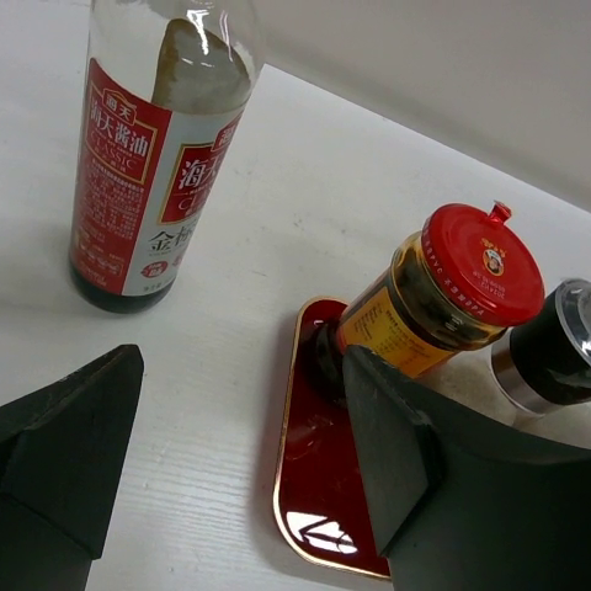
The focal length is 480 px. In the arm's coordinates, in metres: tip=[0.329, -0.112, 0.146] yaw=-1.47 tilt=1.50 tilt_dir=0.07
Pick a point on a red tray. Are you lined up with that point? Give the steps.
Red tray: at (320, 510)
Going straight down, the gripper lands at: (146, 471)
Offset right in the picture ≈ 0.099 m
Offset up in the picture ≈ -0.012 m
Picture right, in the arm's axes = (cos(yaw), sin(yaw)) = (cos(-1.47), sin(-1.47)) = (0.101, -0.995)
Picture up, in the arm's axes = (-sin(yaw), cos(yaw)) = (0.995, 0.101)
Move = offset right * picture right + offset up * picture up = 0.099 * (0.101, -0.995) + (-0.012) * (0.995, 0.101) = (-0.002, -0.100) m
New position = tip + move = (0.329, -0.112) + (-0.002, -0.100) = (0.327, -0.212) m
Distance to move = sqrt((-0.002)^2 + (-0.100)^2) = 0.100 m
Lined up (within 0.02 m)? 0.100 >= 0.02, so no
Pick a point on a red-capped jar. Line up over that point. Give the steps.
Red-capped jar: at (463, 282)
Going straight down, the gripper lands at: (146, 471)
Offset right in the picture ≈ 0.099 m
Offset up in the picture ≈ 0.053 m
Picture right, in the arm's axes = (cos(yaw), sin(yaw)) = (cos(-1.47), sin(-1.47)) = (0.101, -0.995)
Picture up, in the arm's axes = (-sin(yaw), cos(yaw)) = (0.995, 0.101)
Move = offset right * picture right + offset up * picture up = 0.099 * (0.101, -0.995) + 0.053 * (0.995, 0.101) = (0.063, -0.093) m
New position = tip + move = (0.329, -0.112) + (0.063, -0.093) = (0.392, -0.205) m
Distance to move = sqrt(0.063^2 + (-0.093)^2) = 0.112 m
Lined up to begin with (within 0.02 m)? 0.112 >= 0.02, so no
